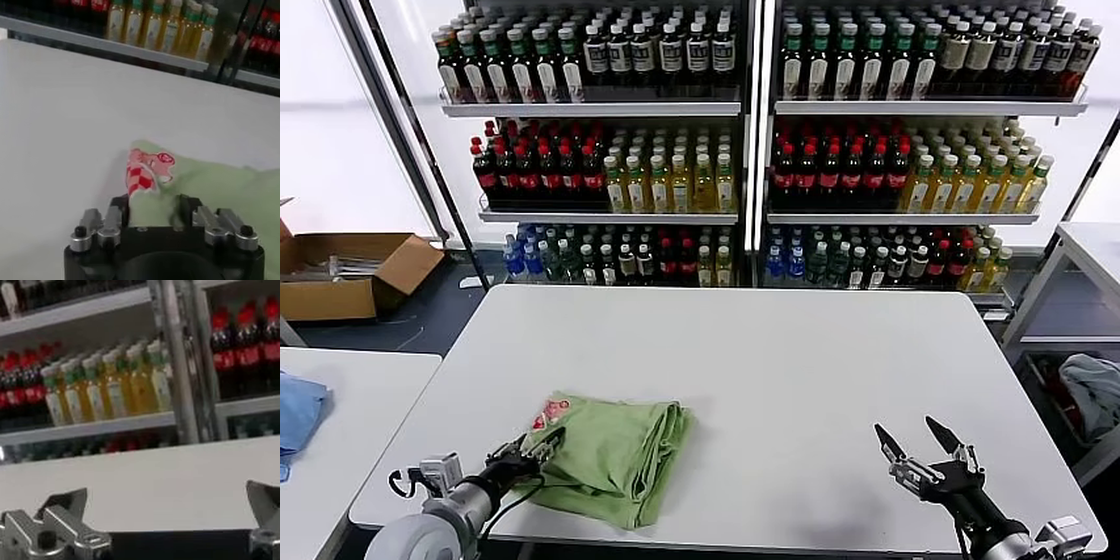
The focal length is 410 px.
Which sits further from the lens, the spot at pixel (14, 371) or the spot at pixel (149, 281)? The spot at pixel (14, 371) is further away.
Depth of the spot at pixel (204, 388) from the viewer, in inches? I'd say 45.7 inches.
Say how far the spot at pixel (204, 388) is from the spot at pixel (155, 281). [inches] It comes to 12.7 inches.
Measure the spot at pixel (221, 384) to the spot at pixel (200, 310), straight line. [inches] approx 8.4 inches
